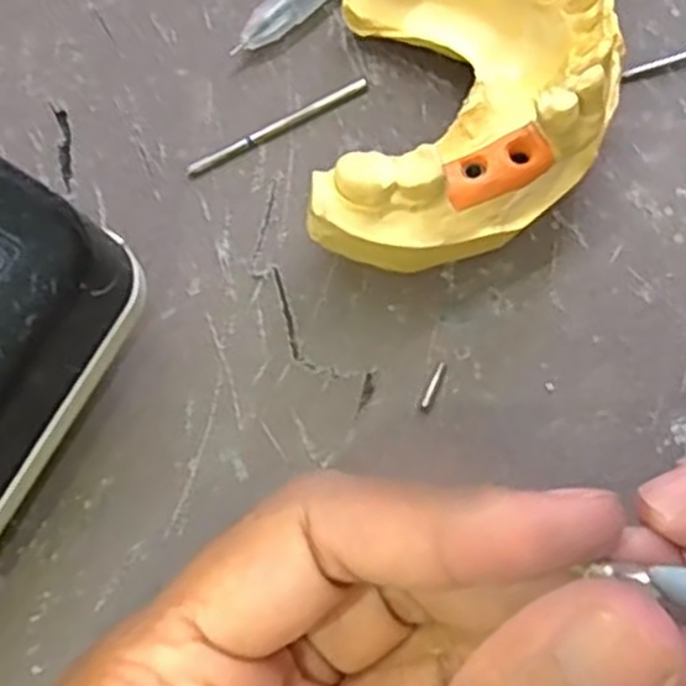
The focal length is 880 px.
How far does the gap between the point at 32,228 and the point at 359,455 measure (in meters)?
0.079

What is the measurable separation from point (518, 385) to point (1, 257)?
102mm

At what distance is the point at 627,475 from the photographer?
0.178 metres

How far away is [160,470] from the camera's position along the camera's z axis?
0.592 feet

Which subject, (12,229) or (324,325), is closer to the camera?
(12,229)

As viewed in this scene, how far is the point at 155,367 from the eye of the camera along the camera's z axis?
0.608ft

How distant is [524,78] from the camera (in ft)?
0.576

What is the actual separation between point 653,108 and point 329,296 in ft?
0.279

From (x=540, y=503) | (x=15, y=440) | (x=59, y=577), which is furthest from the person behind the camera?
(x=59, y=577)

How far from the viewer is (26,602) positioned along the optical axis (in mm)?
176

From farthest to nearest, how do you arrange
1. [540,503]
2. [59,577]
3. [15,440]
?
[59,577]
[15,440]
[540,503]

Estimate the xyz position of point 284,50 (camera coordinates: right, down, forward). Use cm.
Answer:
(-1.3, -6.7, 19.9)

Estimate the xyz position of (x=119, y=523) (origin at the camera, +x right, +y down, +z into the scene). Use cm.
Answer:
(-4.3, 3.5, 17.9)

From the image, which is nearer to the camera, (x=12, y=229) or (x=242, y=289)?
(x=12, y=229)

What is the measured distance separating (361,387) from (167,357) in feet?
0.134

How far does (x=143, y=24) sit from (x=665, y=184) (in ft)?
0.406

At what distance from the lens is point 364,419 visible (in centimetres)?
18.1

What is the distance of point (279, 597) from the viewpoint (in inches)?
5.09

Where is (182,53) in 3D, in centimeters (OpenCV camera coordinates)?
(-3.6, -6.6, 19.9)

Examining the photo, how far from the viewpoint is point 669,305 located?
184 millimetres

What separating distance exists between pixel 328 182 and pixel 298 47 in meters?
0.053

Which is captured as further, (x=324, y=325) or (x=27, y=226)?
(x=324, y=325)

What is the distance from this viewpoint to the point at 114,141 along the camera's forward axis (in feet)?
0.641
